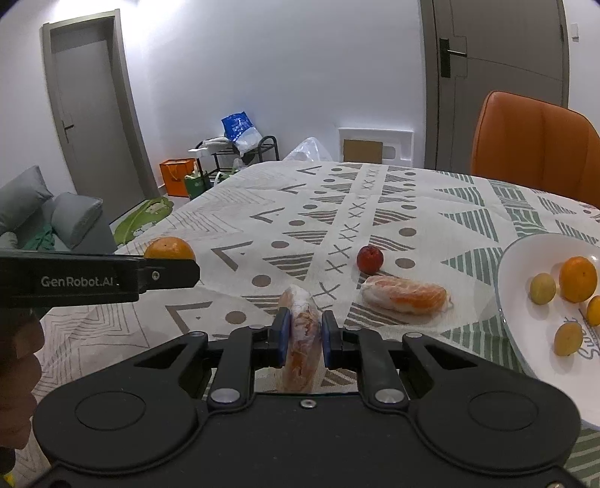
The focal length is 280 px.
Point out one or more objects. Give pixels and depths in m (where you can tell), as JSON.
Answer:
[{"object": "white plate", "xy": [540, 360]}, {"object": "dark red fruit", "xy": [369, 259], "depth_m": 0.238}]

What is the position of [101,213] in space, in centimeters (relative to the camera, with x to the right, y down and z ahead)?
(-113.6, -18.6, 122.5)

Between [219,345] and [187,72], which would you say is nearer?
[219,345]

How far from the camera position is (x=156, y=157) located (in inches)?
92.80

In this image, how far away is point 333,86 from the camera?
148.2 centimetres

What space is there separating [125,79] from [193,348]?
2774 millimetres

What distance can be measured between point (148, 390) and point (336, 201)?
13.02 inches

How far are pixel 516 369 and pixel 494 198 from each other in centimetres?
27.3

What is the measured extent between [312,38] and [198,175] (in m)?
1.341

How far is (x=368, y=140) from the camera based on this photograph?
1.561m

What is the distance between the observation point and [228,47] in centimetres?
154.4

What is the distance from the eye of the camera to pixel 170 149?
90.22 inches

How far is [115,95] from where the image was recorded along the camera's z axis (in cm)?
182.7

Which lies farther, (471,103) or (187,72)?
(187,72)

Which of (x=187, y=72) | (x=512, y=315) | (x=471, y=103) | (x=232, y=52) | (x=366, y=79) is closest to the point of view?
(x=512, y=315)

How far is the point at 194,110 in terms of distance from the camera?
1.956 metres

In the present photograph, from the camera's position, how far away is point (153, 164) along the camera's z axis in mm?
2367

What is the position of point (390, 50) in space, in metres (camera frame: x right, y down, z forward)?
(0.454, -1.093, 1.221)
